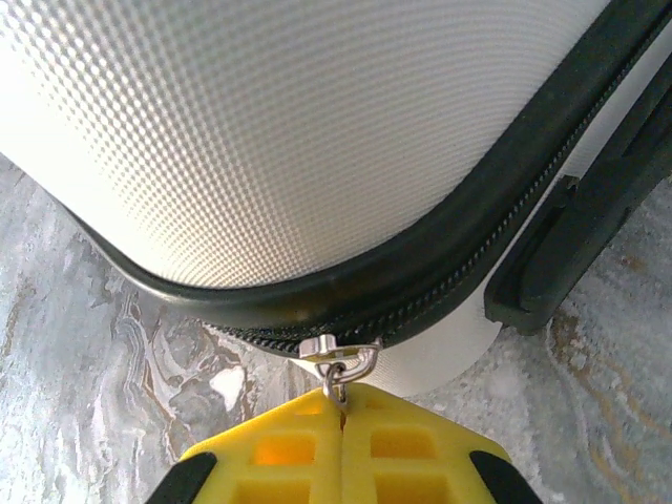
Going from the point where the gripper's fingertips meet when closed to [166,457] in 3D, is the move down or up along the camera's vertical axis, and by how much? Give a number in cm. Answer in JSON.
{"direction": "down", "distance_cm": 6.1}

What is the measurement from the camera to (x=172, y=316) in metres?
0.243

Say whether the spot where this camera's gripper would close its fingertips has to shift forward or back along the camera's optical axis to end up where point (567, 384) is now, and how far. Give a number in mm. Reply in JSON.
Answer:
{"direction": "forward", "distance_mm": 58}

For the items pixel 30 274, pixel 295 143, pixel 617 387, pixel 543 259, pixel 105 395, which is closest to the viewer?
pixel 295 143

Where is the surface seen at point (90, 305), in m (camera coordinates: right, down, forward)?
(-0.167, 0.036, 0.275)

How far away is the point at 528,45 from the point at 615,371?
136mm

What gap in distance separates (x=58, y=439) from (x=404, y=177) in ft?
0.824

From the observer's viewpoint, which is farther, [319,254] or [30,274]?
[30,274]

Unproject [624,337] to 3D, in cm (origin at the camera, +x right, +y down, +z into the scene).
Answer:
(10.9, 3.2, 15.4)

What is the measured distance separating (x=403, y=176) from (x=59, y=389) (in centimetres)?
26.7

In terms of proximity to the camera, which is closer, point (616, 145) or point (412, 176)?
point (412, 176)

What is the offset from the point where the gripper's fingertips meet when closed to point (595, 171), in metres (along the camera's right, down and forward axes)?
(0.063, -0.056, 0.008)

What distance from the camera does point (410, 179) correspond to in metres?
0.063

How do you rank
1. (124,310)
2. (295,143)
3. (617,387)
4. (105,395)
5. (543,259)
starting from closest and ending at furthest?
(295,143) < (543,259) < (617,387) < (105,395) < (124,310)

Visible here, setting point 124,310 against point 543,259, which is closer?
point 543,259

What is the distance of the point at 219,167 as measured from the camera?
0.053 m

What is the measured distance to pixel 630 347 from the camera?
15.1cm

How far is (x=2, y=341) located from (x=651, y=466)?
370 mm

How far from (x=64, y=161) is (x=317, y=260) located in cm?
3.7

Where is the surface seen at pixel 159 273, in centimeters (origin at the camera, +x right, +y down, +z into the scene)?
(-3.1, 0.4, 7.1)

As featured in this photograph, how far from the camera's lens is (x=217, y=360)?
0.698ft

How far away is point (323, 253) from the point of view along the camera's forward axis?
0.065 m

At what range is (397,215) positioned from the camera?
0.216ft

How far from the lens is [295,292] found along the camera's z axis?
0.220 feet

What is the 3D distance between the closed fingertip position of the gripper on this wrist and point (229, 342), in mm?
137

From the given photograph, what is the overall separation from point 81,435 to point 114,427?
0.022m

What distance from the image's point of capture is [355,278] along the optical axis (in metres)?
0.067
